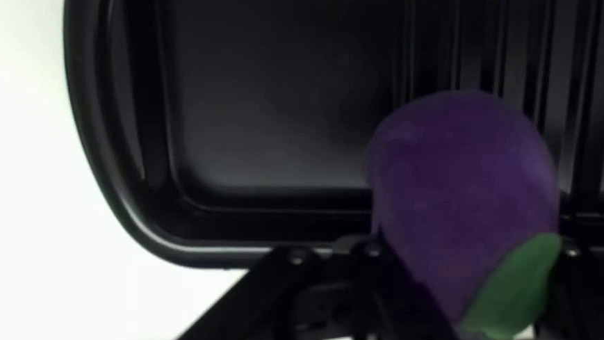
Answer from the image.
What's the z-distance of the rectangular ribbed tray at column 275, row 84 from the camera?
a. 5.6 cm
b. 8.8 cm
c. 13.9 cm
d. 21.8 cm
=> d
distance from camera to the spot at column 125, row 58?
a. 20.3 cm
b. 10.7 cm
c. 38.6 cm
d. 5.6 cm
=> a
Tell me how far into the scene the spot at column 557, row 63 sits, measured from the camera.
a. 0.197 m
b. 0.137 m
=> a
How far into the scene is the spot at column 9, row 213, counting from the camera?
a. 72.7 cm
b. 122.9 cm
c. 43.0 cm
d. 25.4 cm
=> d
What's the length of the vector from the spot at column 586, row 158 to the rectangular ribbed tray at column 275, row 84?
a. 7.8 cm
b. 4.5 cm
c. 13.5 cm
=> c
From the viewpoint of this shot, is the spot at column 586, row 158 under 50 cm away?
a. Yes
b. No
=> a
